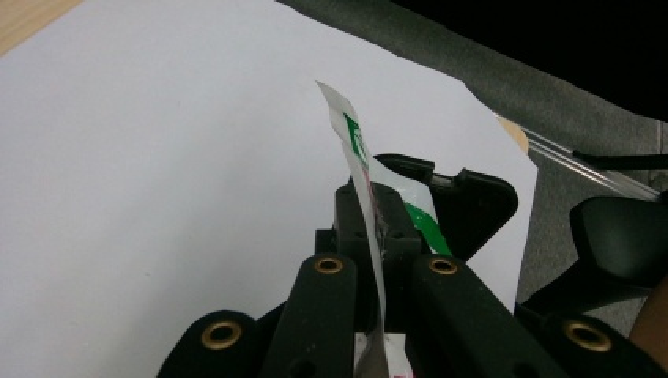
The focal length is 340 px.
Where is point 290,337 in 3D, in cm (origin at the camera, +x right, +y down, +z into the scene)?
(-0.6, 2.3, 5.3)

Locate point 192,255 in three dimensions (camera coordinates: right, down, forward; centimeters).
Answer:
(-10.6, 5.1, 26.0)

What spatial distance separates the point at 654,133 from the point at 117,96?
6.323 feet

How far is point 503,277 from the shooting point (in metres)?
0.292

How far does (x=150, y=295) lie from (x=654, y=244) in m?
0.447

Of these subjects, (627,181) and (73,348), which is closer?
(73,348)

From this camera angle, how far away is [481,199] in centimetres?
14.5

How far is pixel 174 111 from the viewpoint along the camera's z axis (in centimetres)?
31.4

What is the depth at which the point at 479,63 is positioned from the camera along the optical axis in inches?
56.71

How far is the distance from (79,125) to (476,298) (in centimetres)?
34.5

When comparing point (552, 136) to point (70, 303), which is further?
point (552, 136)

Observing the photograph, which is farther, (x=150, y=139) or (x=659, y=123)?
(x=659, y=123)

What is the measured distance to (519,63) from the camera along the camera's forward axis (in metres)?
1.484

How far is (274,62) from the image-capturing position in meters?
0.361

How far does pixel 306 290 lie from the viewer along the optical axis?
0.065 m

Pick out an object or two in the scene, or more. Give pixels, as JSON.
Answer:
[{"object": "bag", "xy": [355, 142]}]

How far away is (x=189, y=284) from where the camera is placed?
0.251m

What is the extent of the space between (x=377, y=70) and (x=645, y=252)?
317mm
